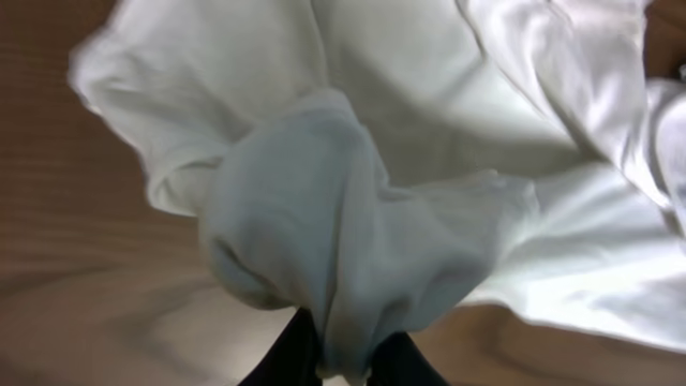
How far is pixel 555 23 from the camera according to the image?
0.23m

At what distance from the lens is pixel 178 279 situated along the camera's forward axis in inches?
7.54

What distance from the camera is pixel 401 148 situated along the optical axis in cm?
21.0

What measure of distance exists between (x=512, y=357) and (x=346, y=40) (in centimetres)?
22.8

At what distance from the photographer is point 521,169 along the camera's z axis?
22.0 cm

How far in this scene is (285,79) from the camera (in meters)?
0.20

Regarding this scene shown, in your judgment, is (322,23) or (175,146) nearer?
(175,146)

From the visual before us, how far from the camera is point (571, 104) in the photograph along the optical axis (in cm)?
22.5

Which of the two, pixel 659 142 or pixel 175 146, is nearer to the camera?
pixel 175 146

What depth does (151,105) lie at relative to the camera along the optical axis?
185mm

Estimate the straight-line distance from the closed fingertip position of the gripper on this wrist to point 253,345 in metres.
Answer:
0.13

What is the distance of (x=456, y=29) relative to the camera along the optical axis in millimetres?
216

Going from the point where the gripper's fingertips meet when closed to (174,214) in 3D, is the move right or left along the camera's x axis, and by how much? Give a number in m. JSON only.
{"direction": "left", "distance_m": 0.094}

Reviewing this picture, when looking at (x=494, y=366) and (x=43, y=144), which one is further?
(x=494, y=366)

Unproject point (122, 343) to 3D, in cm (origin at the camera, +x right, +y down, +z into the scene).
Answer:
(-12.0, 8.0, 18.5)

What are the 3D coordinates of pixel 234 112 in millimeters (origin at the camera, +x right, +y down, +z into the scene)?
(-62, -46, 195)

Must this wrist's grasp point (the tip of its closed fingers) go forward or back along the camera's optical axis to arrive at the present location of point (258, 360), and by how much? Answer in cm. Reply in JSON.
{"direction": "forward", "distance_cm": 10.3}

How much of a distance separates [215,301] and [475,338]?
16.2 centimetres

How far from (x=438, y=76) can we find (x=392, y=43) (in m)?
0.04

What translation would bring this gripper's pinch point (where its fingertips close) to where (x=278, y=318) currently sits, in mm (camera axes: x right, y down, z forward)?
(-38, 39, 106)

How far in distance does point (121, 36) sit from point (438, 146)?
18.6 centimetres

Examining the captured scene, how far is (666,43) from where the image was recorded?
0.26 metres

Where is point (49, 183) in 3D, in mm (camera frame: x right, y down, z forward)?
(-155, -5, 181)

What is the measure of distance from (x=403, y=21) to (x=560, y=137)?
0.413 feet

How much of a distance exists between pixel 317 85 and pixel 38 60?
0.15 m
